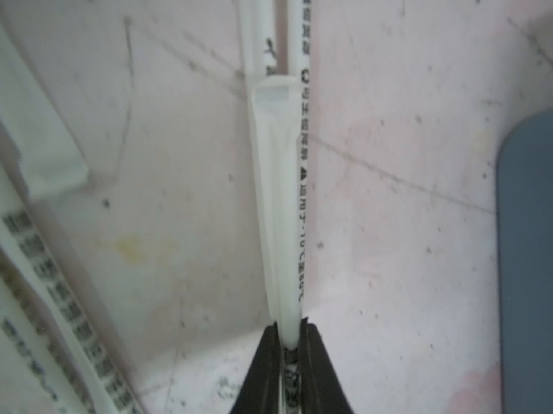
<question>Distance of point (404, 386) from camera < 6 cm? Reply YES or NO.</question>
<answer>NO.</answer>
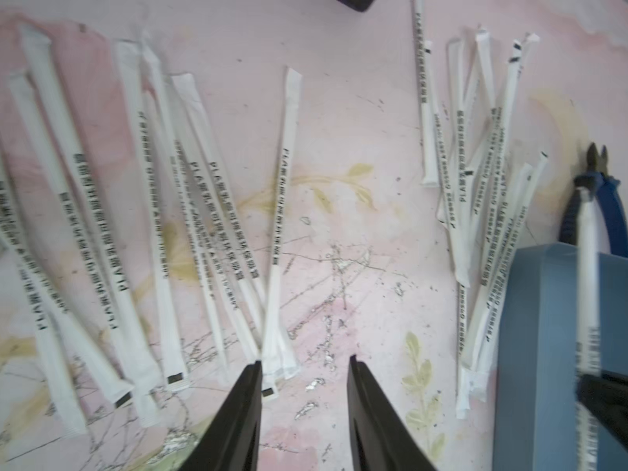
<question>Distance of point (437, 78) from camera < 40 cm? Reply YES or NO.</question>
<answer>YES.</answer>
